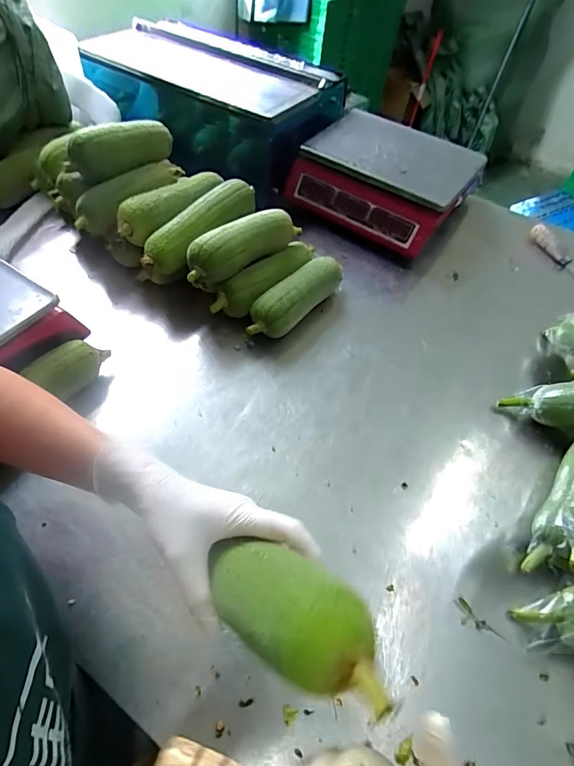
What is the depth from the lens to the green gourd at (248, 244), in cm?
61.6
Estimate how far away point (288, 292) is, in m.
0.602
